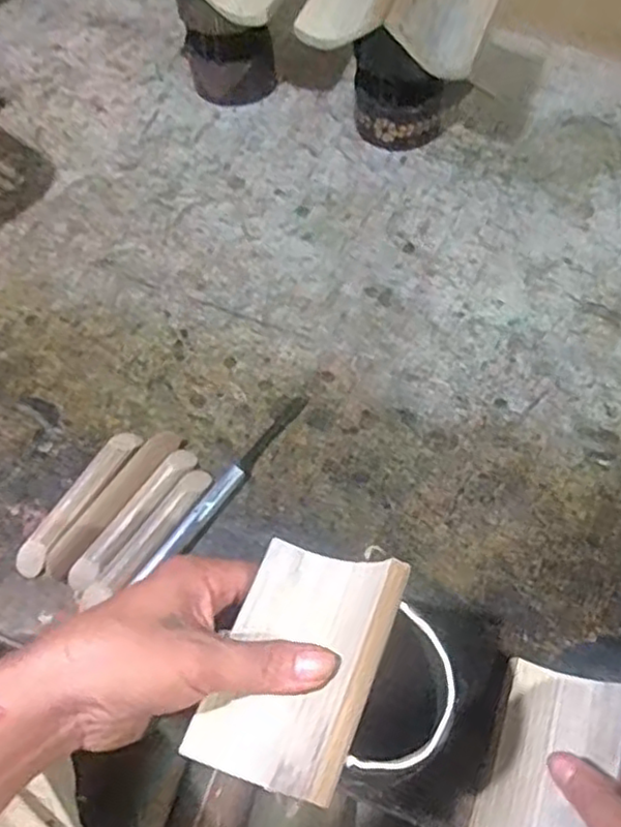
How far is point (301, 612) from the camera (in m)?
0.33
